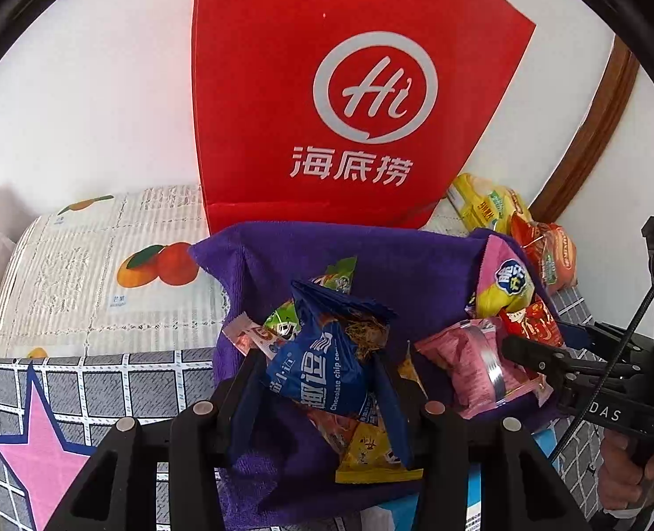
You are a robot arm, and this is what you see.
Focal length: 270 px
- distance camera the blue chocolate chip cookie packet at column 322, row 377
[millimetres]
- 97 mm.
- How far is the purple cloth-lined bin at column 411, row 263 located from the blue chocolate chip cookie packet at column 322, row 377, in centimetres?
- 18.4 cm.
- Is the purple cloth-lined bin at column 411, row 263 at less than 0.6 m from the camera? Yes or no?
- Yes.
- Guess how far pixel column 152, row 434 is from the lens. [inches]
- 2.2 in.
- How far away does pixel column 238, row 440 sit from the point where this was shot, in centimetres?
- 6.3 cm.
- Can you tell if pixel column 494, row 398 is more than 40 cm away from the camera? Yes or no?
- No.
